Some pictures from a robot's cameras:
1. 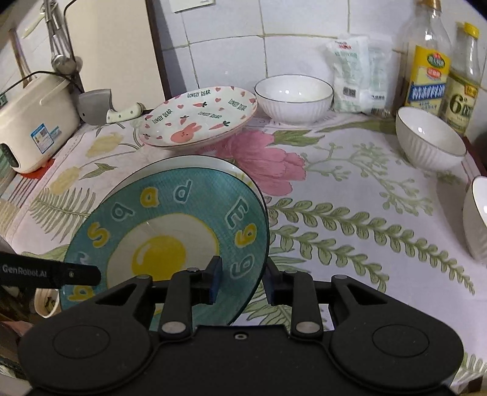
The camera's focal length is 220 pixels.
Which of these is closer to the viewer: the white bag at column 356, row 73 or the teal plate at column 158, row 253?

the teal plate

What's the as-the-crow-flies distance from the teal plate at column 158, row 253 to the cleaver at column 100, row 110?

482 mm

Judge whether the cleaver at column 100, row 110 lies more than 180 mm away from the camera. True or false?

true

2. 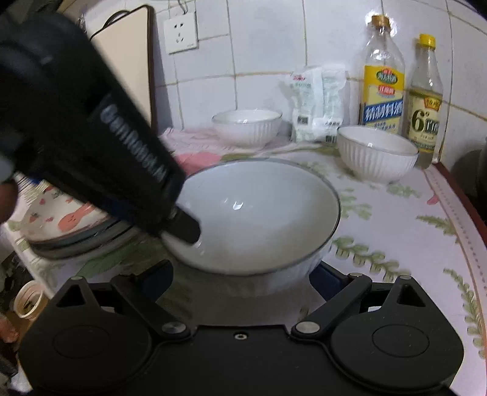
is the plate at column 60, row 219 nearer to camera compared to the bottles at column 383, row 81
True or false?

true

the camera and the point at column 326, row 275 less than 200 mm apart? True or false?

true

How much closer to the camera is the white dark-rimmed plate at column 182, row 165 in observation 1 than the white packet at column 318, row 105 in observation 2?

138 mm

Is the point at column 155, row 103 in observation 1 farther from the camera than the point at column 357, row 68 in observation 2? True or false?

true

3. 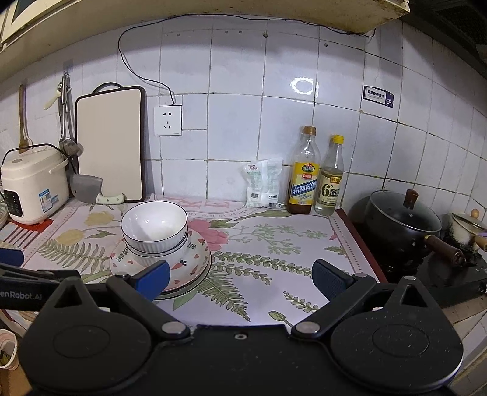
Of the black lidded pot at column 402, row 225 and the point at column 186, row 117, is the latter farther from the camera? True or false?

true

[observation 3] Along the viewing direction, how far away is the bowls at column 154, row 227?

408 mm

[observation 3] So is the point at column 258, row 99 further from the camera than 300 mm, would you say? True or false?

true

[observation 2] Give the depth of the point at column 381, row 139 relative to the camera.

286 mm

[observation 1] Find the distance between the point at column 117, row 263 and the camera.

179 mm

